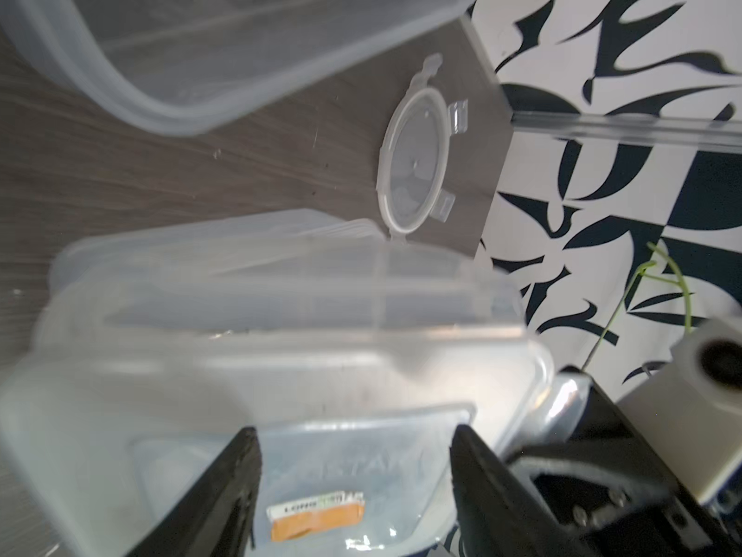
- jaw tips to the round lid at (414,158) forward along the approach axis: 31.8cm
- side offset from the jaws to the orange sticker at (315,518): left 1.5cm
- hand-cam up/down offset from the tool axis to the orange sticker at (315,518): down 6.1cm
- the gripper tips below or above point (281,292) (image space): below
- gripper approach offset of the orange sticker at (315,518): 1.1cm
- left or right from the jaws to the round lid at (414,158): right
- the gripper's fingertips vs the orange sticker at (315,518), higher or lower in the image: higher
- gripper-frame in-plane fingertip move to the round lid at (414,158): right 7.8cm / up 3.1cm
